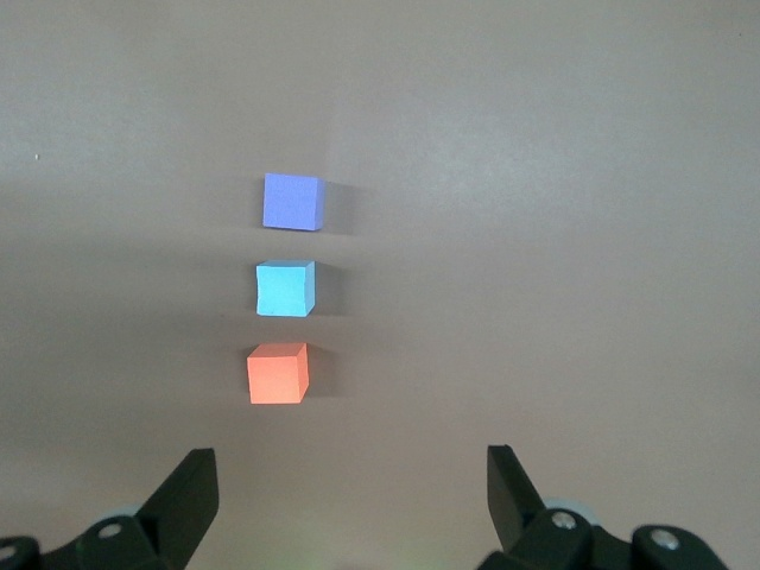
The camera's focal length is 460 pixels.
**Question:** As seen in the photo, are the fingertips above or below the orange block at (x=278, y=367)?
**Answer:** below

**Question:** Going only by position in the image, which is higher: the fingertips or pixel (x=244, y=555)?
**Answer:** the fingertips

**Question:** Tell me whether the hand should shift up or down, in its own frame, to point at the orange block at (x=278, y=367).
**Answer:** down

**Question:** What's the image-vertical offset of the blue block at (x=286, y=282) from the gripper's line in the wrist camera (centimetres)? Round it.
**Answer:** up 2 cm

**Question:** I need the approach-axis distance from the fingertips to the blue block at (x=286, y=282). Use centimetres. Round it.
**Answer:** 38 cm

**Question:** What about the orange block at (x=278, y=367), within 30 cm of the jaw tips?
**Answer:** no

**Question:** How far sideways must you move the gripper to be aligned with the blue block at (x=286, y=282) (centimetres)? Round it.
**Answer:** left 10 cm

